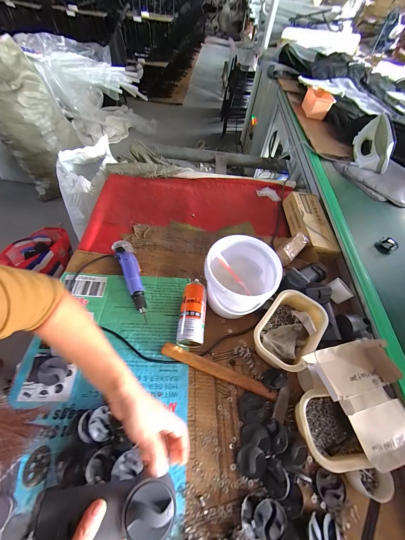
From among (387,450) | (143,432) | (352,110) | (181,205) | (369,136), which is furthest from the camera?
(352,110)

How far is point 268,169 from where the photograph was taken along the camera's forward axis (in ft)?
3.817

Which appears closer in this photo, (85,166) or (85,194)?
(85,194)

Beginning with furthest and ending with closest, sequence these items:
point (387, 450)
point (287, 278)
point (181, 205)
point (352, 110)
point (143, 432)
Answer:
point (352, 110) → point (181, 205) → point (287, 278) → point (387, 450) → point (143, 432)

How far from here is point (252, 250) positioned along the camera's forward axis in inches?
22.41

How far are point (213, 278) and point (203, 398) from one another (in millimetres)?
282

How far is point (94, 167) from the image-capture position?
41.83 inches

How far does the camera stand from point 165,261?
2.320 feet

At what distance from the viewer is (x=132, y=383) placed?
31.5 centimetres

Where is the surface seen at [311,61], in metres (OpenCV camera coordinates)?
(0.884, -1.696, 1.740)

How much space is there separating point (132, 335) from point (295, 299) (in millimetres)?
453

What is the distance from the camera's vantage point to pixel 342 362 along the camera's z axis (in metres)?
0.500

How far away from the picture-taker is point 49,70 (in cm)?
176.8

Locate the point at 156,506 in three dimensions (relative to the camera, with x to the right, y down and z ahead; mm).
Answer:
(-58, 296, 270)

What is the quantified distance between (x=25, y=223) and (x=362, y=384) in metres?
2.574

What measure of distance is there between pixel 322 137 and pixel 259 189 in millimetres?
607

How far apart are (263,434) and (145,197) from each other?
0.857 metres

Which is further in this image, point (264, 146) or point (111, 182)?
point (264, 146)

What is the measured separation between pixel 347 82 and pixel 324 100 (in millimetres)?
444

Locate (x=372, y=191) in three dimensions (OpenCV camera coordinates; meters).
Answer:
(0.708, -0.327, 0.902)

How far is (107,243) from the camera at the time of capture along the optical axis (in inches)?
28.52

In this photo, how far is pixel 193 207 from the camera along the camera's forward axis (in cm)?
88.6

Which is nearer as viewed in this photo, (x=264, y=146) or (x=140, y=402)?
(x=140, y=402)
